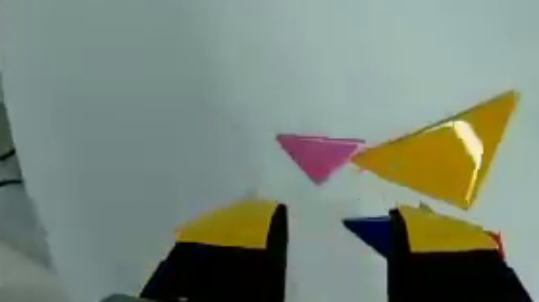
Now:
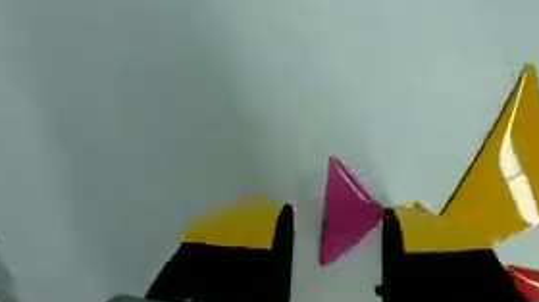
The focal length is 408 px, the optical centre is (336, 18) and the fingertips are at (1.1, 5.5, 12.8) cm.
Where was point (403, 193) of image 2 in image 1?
[355, 180]
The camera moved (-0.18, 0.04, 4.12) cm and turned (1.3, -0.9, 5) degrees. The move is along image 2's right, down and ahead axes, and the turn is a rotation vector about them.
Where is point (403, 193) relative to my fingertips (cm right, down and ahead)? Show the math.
In image 1: (355, 180)
Lens distortion: too large to triangulate
Depth ≈ 12.4 cm
Right of the camera ≈ 2.2 cm
Down from the camera ≈ 5.8 cm
Offset = (right, down, depth) − fingertips = (2.2, 5.8, 12.4) − (1.1, 5.5, 12.8) = (1.1, 0.3, -0.4) cm
Would closing now pinch that exact spot? yes
